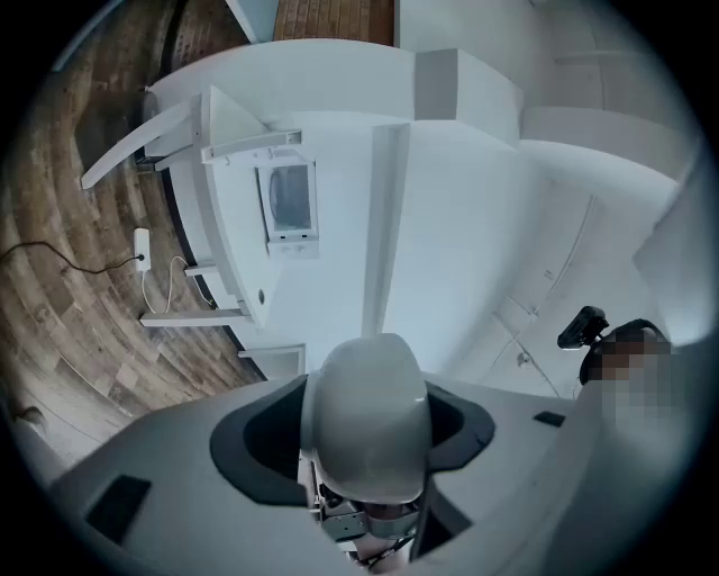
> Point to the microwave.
[289, 203]
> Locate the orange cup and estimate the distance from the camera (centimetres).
not in this picture
